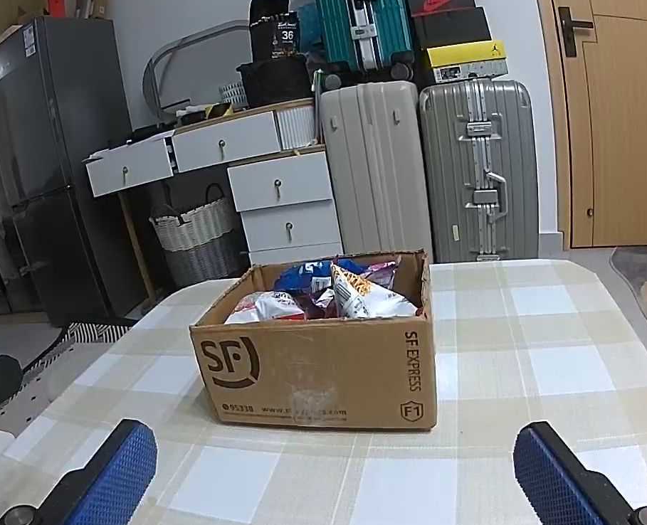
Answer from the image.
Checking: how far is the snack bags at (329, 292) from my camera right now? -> 36.9 cm.
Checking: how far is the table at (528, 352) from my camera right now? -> 41.3 cm.
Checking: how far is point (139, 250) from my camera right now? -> 185.4 cm.
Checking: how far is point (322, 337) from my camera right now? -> 32.1 cm.
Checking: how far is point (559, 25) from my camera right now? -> 155.6 cm.
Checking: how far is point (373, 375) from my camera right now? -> 32.3 cm.
